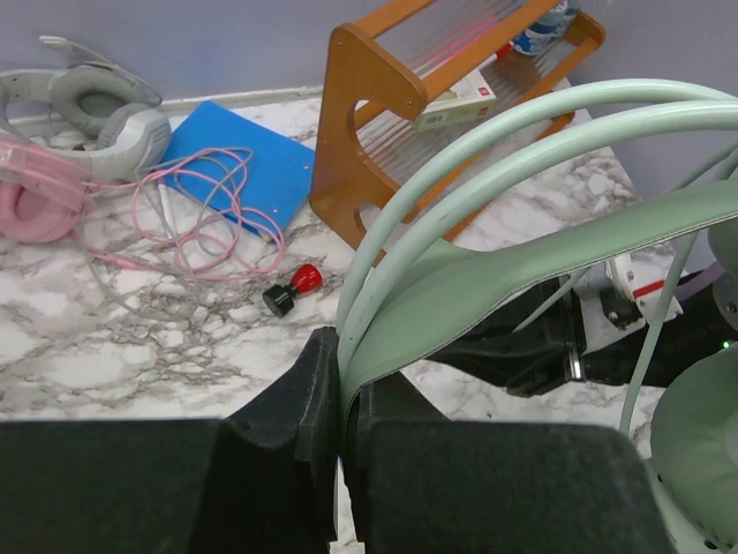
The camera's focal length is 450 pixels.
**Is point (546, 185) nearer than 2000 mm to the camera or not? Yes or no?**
yes

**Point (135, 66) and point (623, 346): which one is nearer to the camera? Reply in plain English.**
Point (135, 66) and point (623, 346) differ in depth, and the closer of them is point (623, 346).

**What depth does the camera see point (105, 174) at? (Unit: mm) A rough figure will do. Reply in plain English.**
Point (105, 174) sits 545 mm from the camera.

